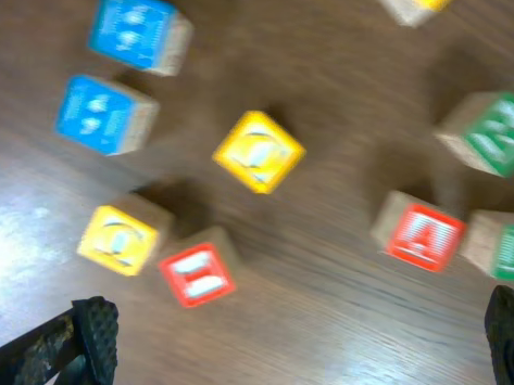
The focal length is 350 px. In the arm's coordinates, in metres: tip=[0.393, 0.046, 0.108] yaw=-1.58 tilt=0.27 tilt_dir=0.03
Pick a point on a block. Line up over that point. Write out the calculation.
Block: pixel (260, 152)
Spot straight below the gripper: (291, 211)
Gap right in the image: about -0.015 m
Gap up in the image: about 0.038 m
Image right, in the arm's axes = (cos(yaw), sin(yaw)) = (cos(-1.58), sin(-1.58)) = (-0.009, -1.000)
Image up, in the arm's axes = (-sin(yaw), cos(yaw)) = (1.000, -0.009)
Move = gap right * image right + gap up * image up = -0.015 * (-0.009, -1.000) + 0.038 * (1.000, -0.009) = (0.038, 0.015) m
New position = tip + move = (0.393, 0.046) + (0.038, 0.015) = (0.431, 0.061) m
Length of the move = sqrt(0.038^2 + 0.015^2) = 0.041 m
Lined up before the move (within 0.02 m)? 0.041 >= 0.02, so no
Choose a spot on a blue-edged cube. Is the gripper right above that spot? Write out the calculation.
Blue-edged cube: pixel (108, 114)
Spot straight below the gripper: (291, 211)
Gap right in the image: about -0.089 m
Gap up in the image: about 0.055 m
Image right, in the arm's axes = (cos(yaw), sin(yaw)) = (cos(-1.58), sin(-1.58)) = (-0.009, -1.000)
Image up, in the arm's axes = (-sin(yaw), cos(yaw)) = (1.000, -0.009)
Move = gap right * image right + gap up * image up = -0.089 * (-0.009, -1.000) + 0.055 * (1.000, -0.009) = (0.056, 0.089) m
New position = tip + move = (0.393, 0.046) + (0.056, 0.089) = (0.449, 0.135) m
Length of the move = sqrt(0.056^2 + 0.089^2) = 0.105 m
Lined up (within 0.02 m)? 0.105 >= 0.02, so no
